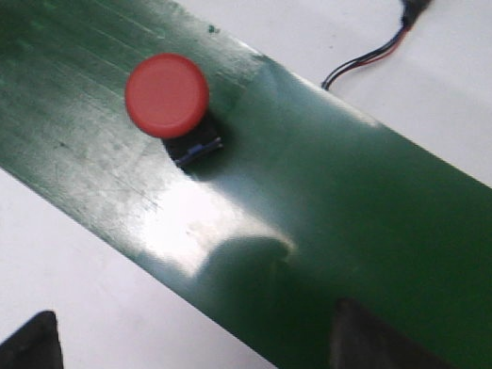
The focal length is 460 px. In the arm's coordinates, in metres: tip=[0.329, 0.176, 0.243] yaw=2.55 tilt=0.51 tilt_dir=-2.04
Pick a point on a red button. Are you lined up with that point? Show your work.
Red button: at (168, 88)
Spot straight below the gripper: (221, 309)
Offset right in the image ≈ -0.015 m
Offset up in the image ≈ 0.095 m
Image right, in the arm's axes = (cos(yaw), sin(yaw)) = (cos(2.55), sin(2.55)) = (-0.830, 0.558)
Image up, in the arm's axes = (-sin(yaw), cos(yaw)) = (-0.558, -0.830)
Move = offset right × image right + offset up × image up = -0.015 × (-0.830, 0.558) + 0.095 × (-0.558, -0.830) = (-0.041, -0.087) m
Goal = tip + move = (0.329, 0.176) + (-0.041, -0.087) = (0.288, 0.089) m
Length of the move = √((-0.041)² + (-0.087)²) = 0.096 m
Lined up (within 0.02 m)? 0.096 ≥ 0.02, so no
